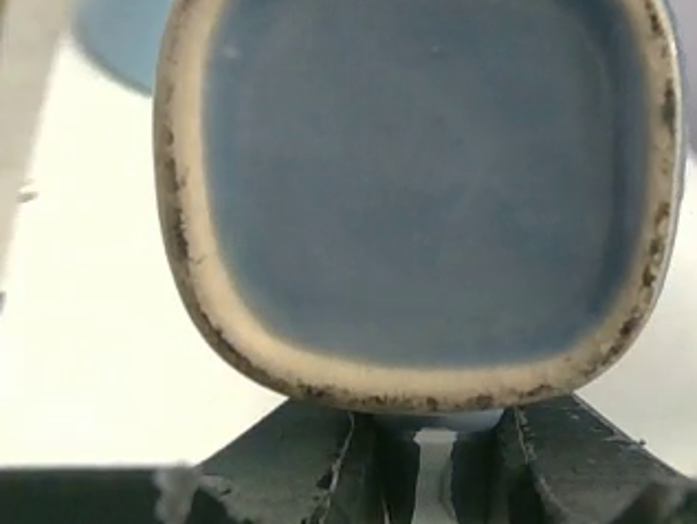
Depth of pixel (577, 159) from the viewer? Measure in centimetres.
7.6

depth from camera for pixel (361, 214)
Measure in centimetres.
7.9

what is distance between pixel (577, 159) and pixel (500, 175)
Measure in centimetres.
0.7

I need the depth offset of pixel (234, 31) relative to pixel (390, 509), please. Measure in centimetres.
-3.5

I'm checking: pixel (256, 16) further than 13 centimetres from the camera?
No.

